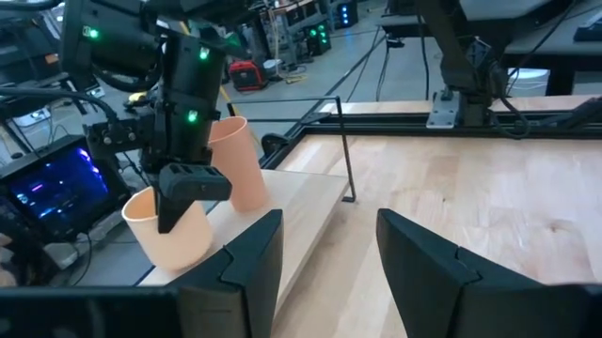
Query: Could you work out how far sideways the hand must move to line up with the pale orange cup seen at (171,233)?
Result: left: 15.6 centimeters
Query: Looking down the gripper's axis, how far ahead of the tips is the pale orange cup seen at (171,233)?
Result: 19.4 centimeters
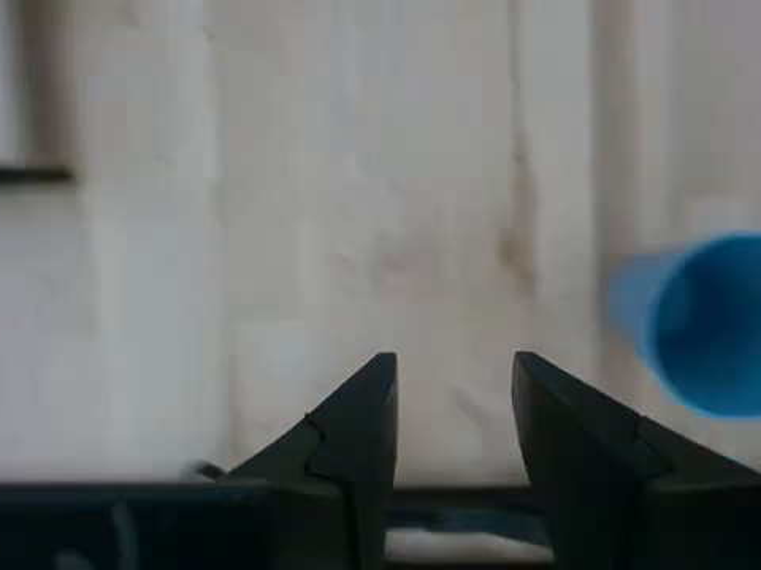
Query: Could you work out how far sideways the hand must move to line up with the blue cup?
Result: right: 16.3 centimeters
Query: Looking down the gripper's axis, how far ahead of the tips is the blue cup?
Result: 15.1 centimeters
